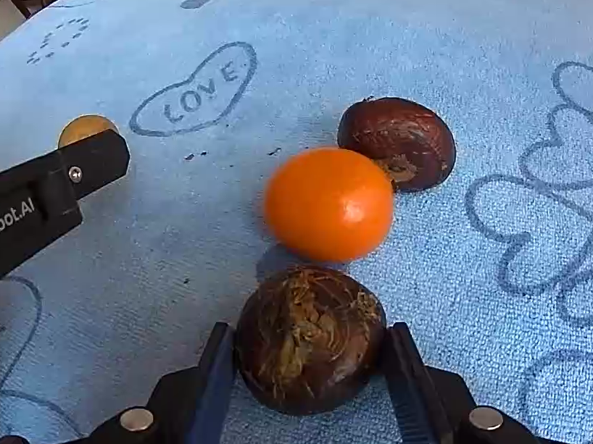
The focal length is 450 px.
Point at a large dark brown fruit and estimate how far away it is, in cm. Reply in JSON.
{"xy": [309, 332], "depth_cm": 10.8}
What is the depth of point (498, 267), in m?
0.14
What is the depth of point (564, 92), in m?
0.18
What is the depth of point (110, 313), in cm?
15.1
